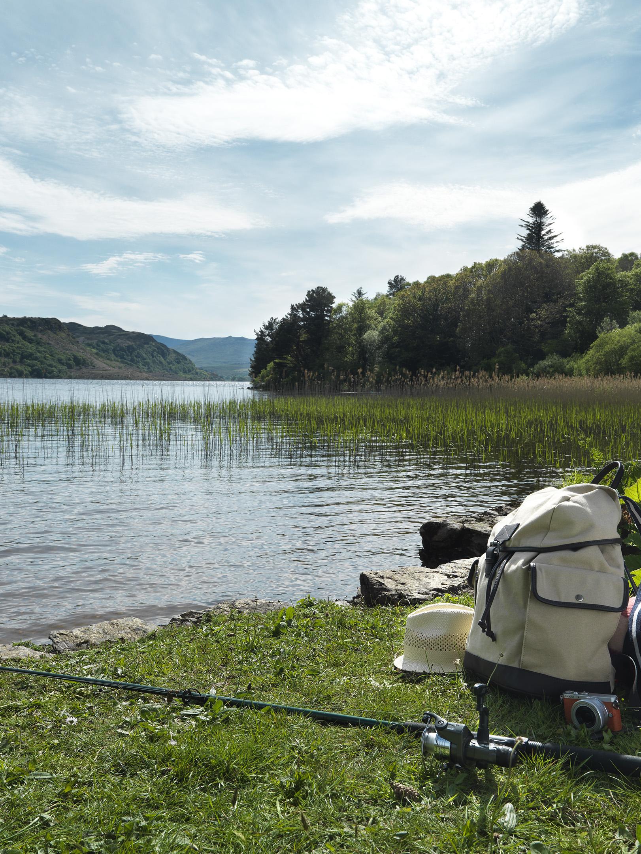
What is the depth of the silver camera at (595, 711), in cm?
278.9
